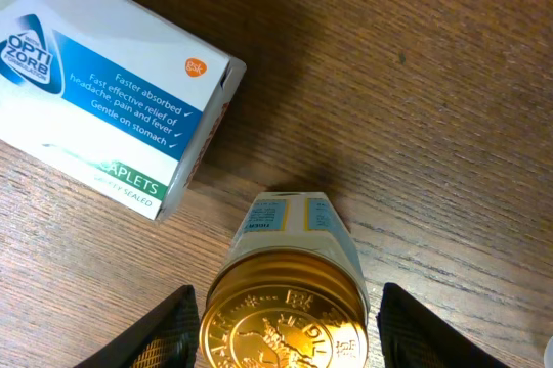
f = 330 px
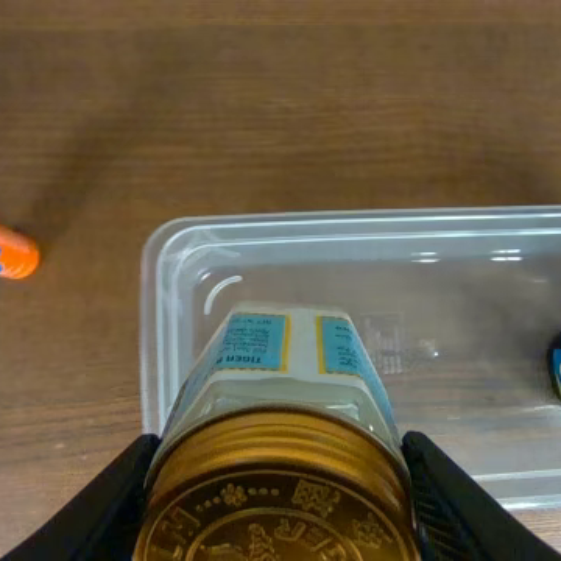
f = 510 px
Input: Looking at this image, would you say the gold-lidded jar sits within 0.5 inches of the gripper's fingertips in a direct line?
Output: Nope.
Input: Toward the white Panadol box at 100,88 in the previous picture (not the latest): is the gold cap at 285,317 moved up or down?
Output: Up.
